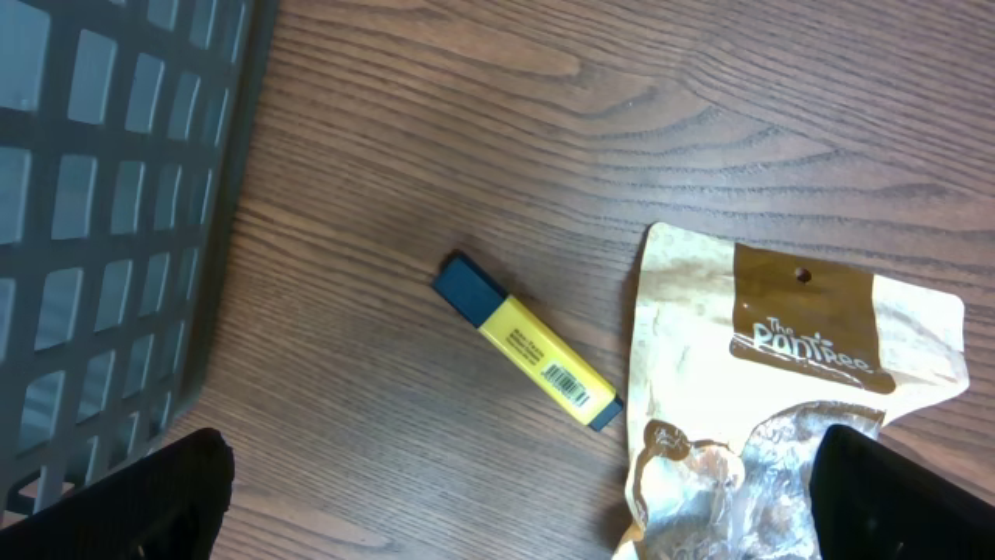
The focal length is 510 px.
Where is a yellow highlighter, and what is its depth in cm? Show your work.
Location: (468, 288)
Endpoints: (444, 266), (610, 417)
Span in the image = √((610 - 444)² + (417 - 266)²) = 224 px
Real span ≈ 11.4 cm
Depth = focal length · real span / span in the image = 510 · 11.4 / 224 = 26.0 cm
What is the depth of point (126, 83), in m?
0.16
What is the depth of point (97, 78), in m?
0.15
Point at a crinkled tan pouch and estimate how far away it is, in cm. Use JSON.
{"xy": [793, 344], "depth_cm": 22.5}
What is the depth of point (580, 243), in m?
0.26
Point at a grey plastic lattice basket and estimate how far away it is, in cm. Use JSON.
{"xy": [132, 72], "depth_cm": 16.0}
